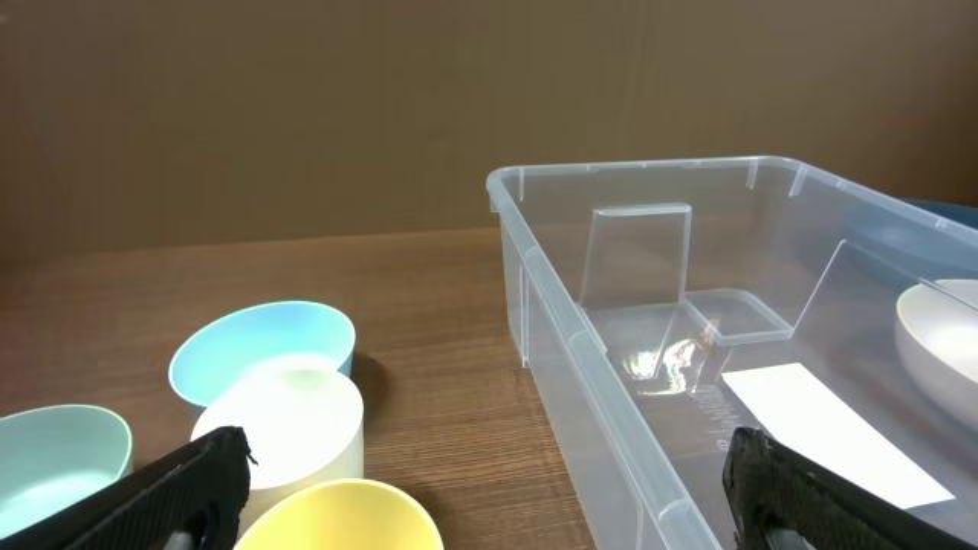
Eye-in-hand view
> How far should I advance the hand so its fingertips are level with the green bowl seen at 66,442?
About 146 mm along the axis.
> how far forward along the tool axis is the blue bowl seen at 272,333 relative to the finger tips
261 mm more.
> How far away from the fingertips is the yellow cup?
Looks like 139 mm.
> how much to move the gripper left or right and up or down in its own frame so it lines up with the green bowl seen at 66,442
Aligning the claw with the green bowl seen at 66,442 in the tool frame takes 251 mm to the left and 144 mm down.
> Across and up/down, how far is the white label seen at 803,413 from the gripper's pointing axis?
You'd move 218 mm to the right and 164 mm down.
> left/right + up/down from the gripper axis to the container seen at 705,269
To line the gripper up with the container seen at 705,269 in its own frame, it should move 203 mm to the right and 129 mm down.
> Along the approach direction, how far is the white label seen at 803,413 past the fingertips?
195 mm or so.
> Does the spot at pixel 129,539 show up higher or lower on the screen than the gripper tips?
In the photo, the spot at pixel 129,539 appears lower than the gripper tips.
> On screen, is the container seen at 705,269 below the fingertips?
No.
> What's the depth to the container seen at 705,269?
Estimated at 471 mm.
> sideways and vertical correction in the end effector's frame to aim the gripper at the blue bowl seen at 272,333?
The alignment correction needed for the blue bowl seen at 272,333 in the end effector's frame is 173 mm to the left and 141 mm down.
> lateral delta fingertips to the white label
That's 218 mm to the right.
